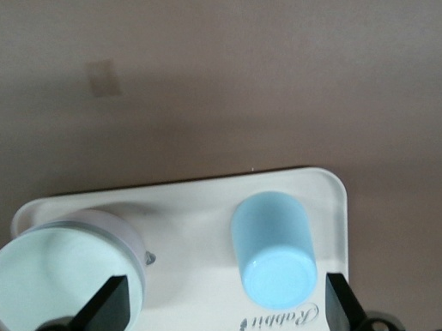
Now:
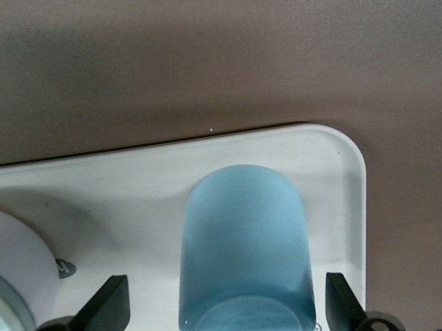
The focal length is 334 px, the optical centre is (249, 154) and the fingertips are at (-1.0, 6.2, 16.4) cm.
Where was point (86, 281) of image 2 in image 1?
[163, 267]
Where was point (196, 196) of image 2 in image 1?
[241, 210]
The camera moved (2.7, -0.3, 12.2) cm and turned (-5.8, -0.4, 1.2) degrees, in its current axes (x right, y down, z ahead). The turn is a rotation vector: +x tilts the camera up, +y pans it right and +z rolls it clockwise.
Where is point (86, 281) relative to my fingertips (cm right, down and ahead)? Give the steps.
Same point in image 1: (163, 267)
Lens distortion: small
Without the rotation = (163, 267) rotated by (5.8, 0.4, -1.2) degrees = (170, 232)
Parallax in x = 170 - 86 = 84 px
Pixels from centre = 170 - 249 = -79 px
Depth = (focal length * move right - pixels from centre * move ahead) / parallax = (334 * 2.7 - (-79) * 12.2) / 84 = (901.8 - (-963.8)) / 84 = 1865.6 / 84 = 22.2 cm
Right of the camera: about -11.1 cm
Down from the camera: about 8.6 cm
From the fingertips = (right, down, depth) - fingertips = (-11.1, 8.6, 22.2) - (-1.0, 6.2, 16.4) = (-10.1, 2.4, 5.8) cm
Between the fingers? no
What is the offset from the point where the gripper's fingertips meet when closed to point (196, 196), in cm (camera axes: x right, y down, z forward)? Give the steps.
Same point in image 1: (241, 210)
Lens distortion: small
Without the rotation = (241, 210) rotated by (5.8, 0.4, -1.2) degrees = (244, 176)
Parallax in x = 244 - 196 = 48 px
Pixels from centre = 244 - 249 = -5 px
Depth = (focal length * move right - pixels from centre * move ahead) / parallax = (334 * 2.7 - (-5) * 12.2) / 48 = (901.8 - (-61)) / 48 = 962.8 / 48 = 20.1 cm
Right of the camera = (x - centre x) * depth / focal length = (196 - 249) * 20.1 / 334 = -3.2 cm
Down from the camera = (y - centre y) * depth / focal length = (196 - 154) * 20.1 / 334 = 2.5 cm
From the fingertips = (right, down, depth) - fingertips = (-3.2, 2.5, 20.1) - (-1.0, 6.2, 16.4) = (-2.2, -3.7, 3.7) cm
Between the fingers? no
